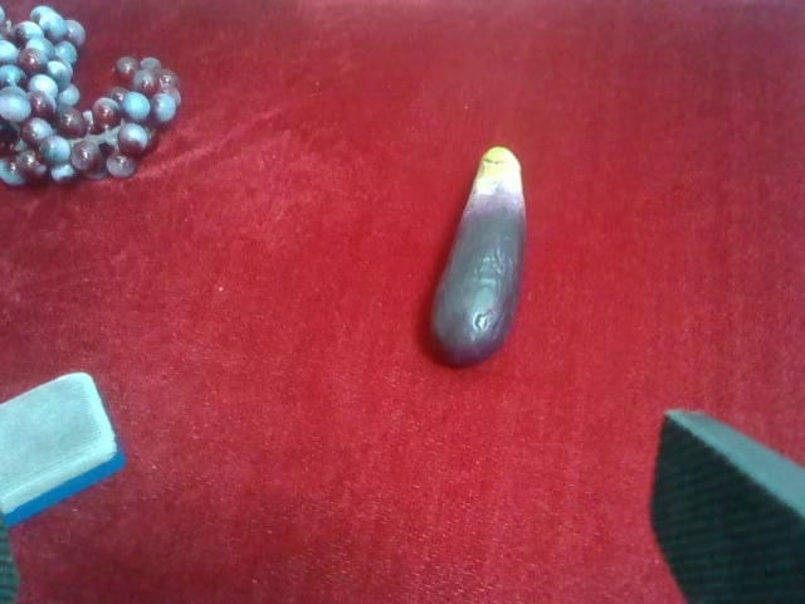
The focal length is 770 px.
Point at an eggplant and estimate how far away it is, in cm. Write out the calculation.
Pixel: (479, 286)
Opposite edges: (451, 249), (522, 268)
Size in pixels = sqrt((522 - 451)**2 + (268 - 249)**2) = 73 px
True size ~ 4.1 cm
Distance from the camera = focal length * true size / size in pixels = 770 * 4.1 / 73 = 43.2 cm
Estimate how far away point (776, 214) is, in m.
0.455
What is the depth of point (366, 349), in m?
0.421
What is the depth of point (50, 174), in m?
0.506
